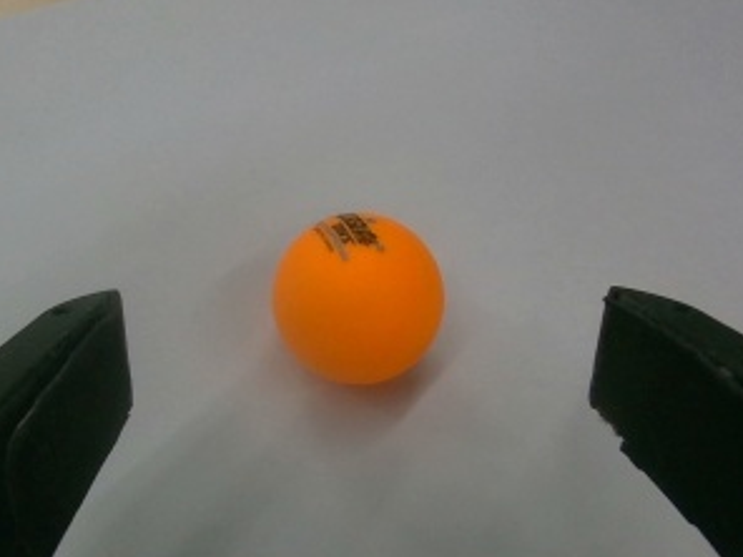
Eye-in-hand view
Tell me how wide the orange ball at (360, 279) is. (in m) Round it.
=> 0.04
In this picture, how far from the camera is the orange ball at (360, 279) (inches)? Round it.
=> 4
